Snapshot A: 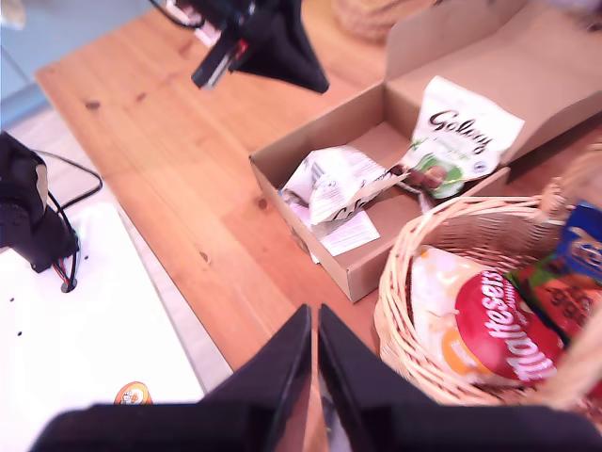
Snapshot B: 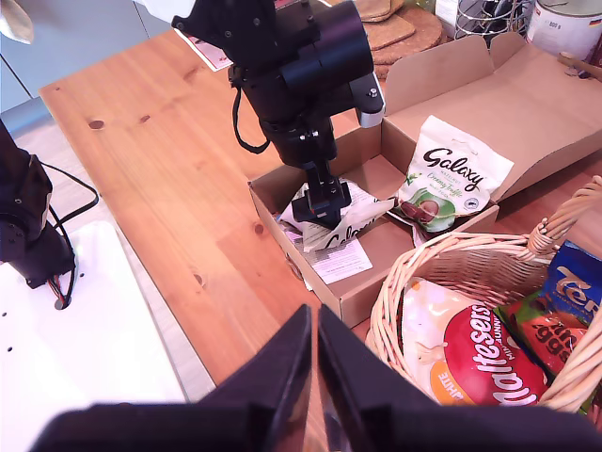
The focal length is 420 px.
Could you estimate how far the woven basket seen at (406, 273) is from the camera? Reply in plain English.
The photo places the woven basket seen at (406, 273) at a depth of 349 millimeters.
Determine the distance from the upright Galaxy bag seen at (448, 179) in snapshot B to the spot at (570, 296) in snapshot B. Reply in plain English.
Straight-line distance, the upright Galaxy bag seen at (448, 179) in snapshot B to the spot at (570, 296) in snapshot B: 189 millimeters.
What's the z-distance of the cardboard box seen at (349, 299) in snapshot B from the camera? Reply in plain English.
The photo places the cardboard box seen at (349, 299) in snapshot B at a depth of 400 millimeters.
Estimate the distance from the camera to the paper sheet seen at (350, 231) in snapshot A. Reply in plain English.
The camera sees the paper sheet seen at (350, 231) in snapshot A at a depth of 490 millimeters.
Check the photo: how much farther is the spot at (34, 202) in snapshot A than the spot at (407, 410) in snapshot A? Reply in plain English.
Taking the spot at (407, 410) in snapshot A as the reference, the spot at (34, 202) in snapshot A is farther away by 377 millimeters.
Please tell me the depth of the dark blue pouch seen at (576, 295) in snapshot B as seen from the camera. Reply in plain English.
Measured from the camera, the dark blue pouch seen at (576, 295) in snapshot B is 320 millimeters away.
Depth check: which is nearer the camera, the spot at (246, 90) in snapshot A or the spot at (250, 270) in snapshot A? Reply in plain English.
The nearer to the camera, of the spot at (246, 90) in snapshot A and the spot at (250, 270) in snapshot A, is the spot at (250, 270) in snapshot A.
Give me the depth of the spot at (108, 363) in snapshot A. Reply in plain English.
Measured from the camera, the spot at (108, 363) in snapshot A is 439 millimeters away.
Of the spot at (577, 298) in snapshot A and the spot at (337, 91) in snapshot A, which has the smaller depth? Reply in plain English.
From the camera's viewpoint, the closer of the spot at (577, 298) in snapshot A and the spot at (337, 91) in snapshot A is the spot at (577, 298) in snapshot A.
